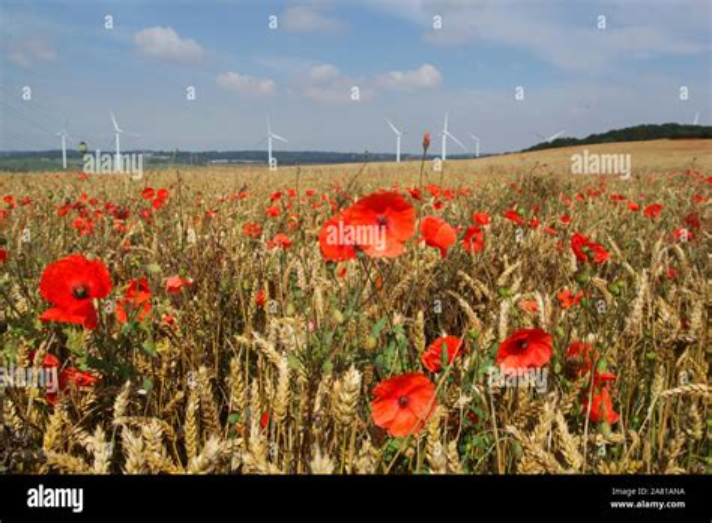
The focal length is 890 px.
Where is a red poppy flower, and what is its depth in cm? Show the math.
Pixel: (74, 290)
Opposite edges: (57, 320), (89, 260)
Apparent size = √((89 - 57)² + (320 - 260)²) = 68 px
Actual size ≈ 7.0 cm
Distance = focal length × actual size / apparent size = 890 × 7.0 / 68 = 91.6 cm
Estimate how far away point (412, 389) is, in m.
0.833
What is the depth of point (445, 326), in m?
1.160
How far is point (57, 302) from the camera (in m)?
0.920
